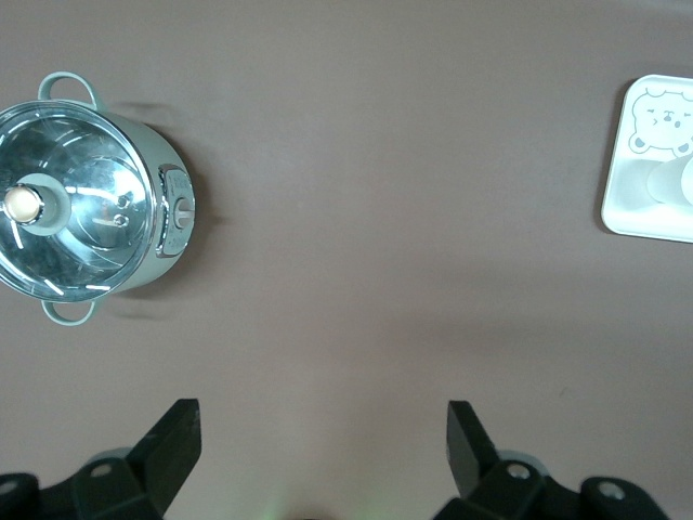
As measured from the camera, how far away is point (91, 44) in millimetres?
601

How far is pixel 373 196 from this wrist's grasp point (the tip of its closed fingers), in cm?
48.6

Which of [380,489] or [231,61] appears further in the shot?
[380,489]

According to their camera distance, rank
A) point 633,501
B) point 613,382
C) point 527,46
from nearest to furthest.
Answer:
point 633,501
point 527,46
point 613,382

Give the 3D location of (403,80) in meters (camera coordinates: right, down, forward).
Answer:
(0.076, -0.262, 0.595)

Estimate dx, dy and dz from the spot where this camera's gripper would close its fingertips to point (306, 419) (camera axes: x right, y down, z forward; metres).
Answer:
(-0.059, 0.188, 0.511)

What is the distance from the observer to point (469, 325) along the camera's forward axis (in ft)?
2.11

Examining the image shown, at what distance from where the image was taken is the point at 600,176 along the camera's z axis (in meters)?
0.61

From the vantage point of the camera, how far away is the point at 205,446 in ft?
2.26

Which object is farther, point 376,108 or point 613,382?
point 613,382

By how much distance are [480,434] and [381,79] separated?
56.6 centimetres

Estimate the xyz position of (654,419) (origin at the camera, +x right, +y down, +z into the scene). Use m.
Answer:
(0.480, 0.245, 0.656)

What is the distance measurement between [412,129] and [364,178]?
0.319 feet

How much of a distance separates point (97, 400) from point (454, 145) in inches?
27.26

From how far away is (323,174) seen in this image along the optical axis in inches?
24.31

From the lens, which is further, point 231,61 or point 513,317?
point 513,317

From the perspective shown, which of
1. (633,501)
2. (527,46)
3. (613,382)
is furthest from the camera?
(613,382)

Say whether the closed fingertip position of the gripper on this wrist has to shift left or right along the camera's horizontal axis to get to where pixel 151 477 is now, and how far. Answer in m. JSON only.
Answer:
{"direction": "left", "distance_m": 0.045}

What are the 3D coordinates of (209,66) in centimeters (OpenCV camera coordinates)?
(-20.2, -28.5, 60.0)

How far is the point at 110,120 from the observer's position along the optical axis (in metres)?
0.49

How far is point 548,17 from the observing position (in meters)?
0.58

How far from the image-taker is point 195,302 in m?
0.65

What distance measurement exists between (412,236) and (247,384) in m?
0.35

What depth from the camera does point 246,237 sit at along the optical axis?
2.084 feet

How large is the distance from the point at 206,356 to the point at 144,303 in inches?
5.01

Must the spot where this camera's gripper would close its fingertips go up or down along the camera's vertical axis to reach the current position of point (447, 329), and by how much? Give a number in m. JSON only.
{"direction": "down", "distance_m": 0.038}

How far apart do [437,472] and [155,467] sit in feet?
2.17
